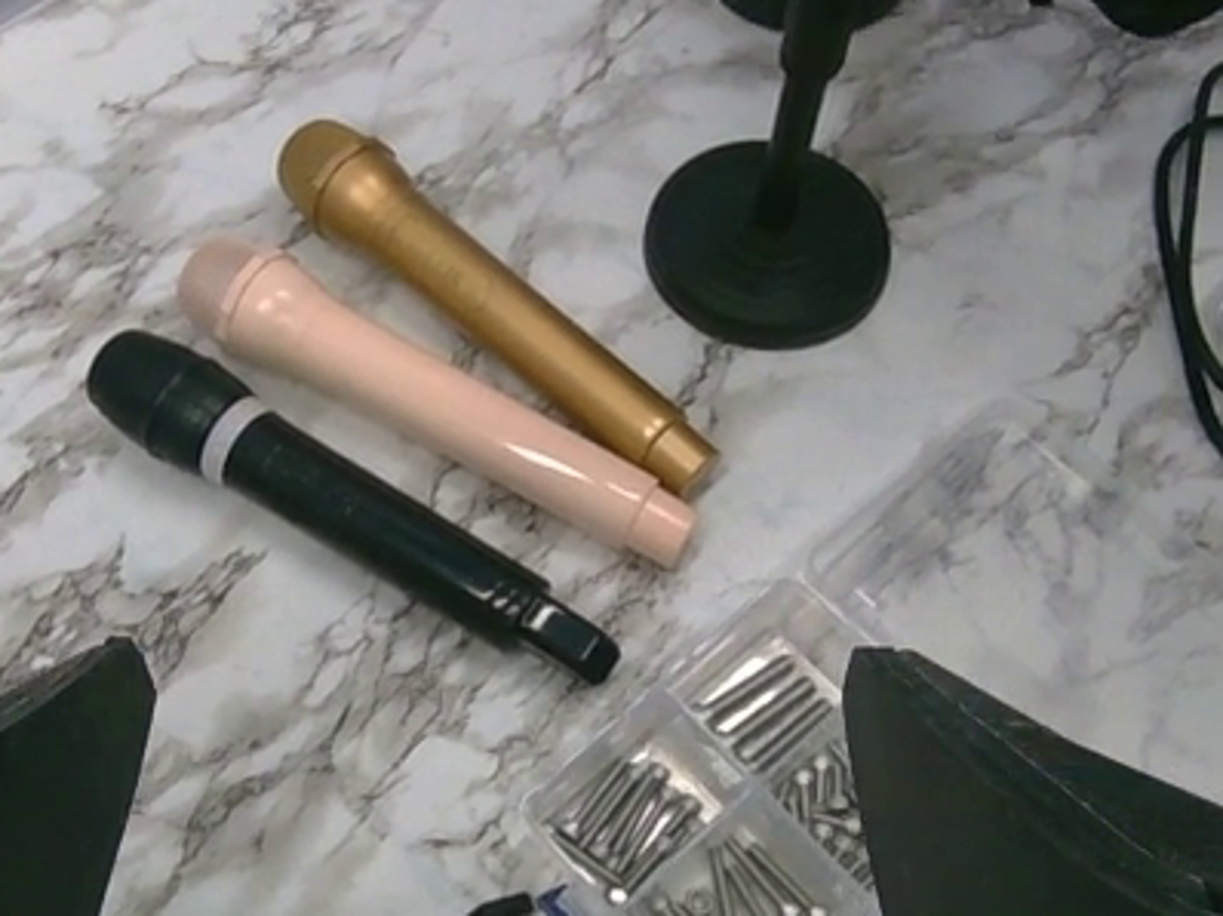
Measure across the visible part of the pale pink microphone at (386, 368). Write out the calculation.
Real span ≈ 23.2 cm
Edge pixels: (185, 266), (692, 524)
Span in the image = sqrt((692 - 185)^2 + (524 - 266)^2) = 569 px
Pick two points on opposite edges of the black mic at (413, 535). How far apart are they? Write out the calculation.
Real span ≈ 23.2 cm
Edge pixels: (97, 360), (616, 648)
Span in the image = sqrt((616 - 97)^2 + (648 - 360)^2) = 594 px
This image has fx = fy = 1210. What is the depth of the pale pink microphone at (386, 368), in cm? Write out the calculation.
Distance from the camera = focal length * real span / span in the image = 1210 * 23.2 / 569 = 49.3 cm
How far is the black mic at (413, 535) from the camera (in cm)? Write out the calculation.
Distance from the camera = focal length * real span / span in the image = 1210 * 23.2 / 594 = 47.3 cm
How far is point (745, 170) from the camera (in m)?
0.544
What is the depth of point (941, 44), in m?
0.607
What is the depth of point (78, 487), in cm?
49.1
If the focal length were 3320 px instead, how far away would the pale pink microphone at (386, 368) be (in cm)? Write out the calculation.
Distance from the camera = focal length * real span / span in the image = 3320 * 23.2 / 569 = 135.4 cm
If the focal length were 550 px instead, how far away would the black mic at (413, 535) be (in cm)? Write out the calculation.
Distance from the camera = focal length * real span / span in the image = 550 * 23.2 / 594 = 21.5 cm
